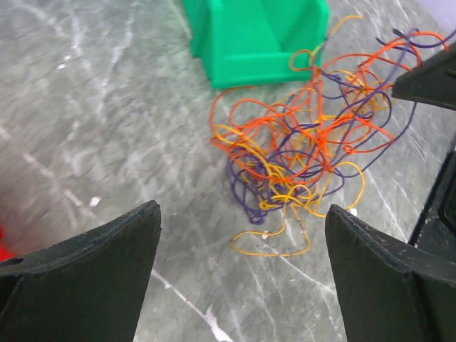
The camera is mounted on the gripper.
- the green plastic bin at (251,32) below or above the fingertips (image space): above
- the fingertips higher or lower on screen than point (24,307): higher
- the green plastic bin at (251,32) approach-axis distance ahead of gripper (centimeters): 26.7
